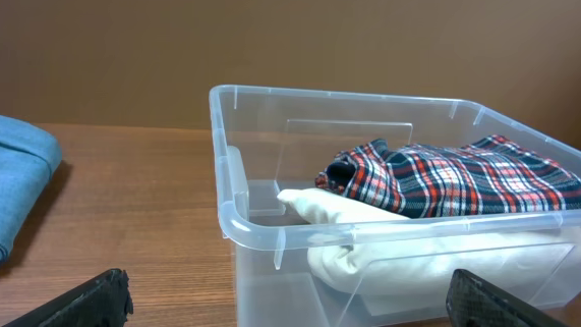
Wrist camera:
1. Can you tell if the spot at pixel (161, 275) is closer to the camera than the spot at pixel (358, 69)?
yes
2. I need to know: is the spot at pixel (500, 269) over 20 in from the camera?
no
3. depth from camera for the spot at pixel (241, 302)
Measure in inches.
Depth: 8.8 in.
